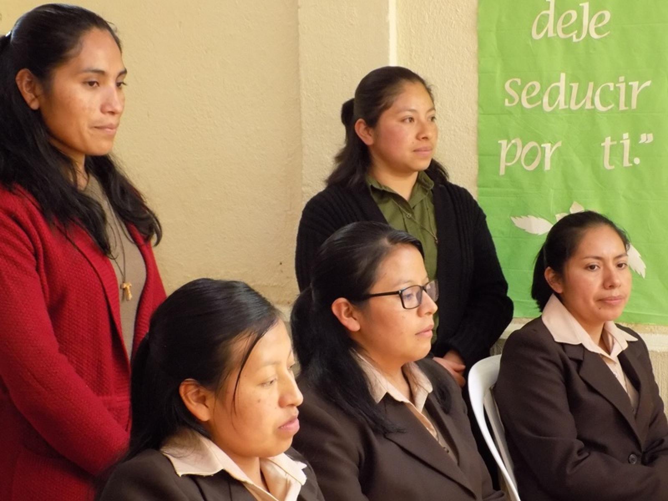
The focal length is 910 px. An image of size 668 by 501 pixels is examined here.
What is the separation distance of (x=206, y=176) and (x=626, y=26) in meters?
1.70

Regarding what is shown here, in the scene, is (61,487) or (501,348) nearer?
(61,487)

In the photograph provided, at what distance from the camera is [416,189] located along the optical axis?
2.98 metres

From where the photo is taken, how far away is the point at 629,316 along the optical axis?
3.20 metres

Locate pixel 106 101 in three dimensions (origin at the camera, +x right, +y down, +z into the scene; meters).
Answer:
(-0.49, -0.32, 1.98)

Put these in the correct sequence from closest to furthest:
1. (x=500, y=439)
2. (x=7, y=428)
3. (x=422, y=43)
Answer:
1. (x=7, y=428)
2. (x=500, y=439)
3. (x=422, y=43)

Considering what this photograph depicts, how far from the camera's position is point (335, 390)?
2.13 meters

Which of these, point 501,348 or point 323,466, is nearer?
point 323,466

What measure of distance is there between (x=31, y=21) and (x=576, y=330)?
1715 millimetres

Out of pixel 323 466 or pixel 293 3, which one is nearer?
pixel 323 466

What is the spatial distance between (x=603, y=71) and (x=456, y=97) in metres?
0.51

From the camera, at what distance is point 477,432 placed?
2.91m

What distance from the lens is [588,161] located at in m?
3.17

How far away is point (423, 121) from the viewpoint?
2887 mm

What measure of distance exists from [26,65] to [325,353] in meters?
0.94

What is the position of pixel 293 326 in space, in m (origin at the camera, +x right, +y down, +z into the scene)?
(-0.10, 0.19, 2.30)

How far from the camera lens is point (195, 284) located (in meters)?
1.62

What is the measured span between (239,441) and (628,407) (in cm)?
146

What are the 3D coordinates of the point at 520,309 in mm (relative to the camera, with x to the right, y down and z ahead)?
(680, 215, 3326)

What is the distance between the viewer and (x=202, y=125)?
370cm

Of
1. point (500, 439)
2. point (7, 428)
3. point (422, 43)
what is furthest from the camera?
point (422, 43)

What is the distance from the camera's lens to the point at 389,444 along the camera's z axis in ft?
6.91

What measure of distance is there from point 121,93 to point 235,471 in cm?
92
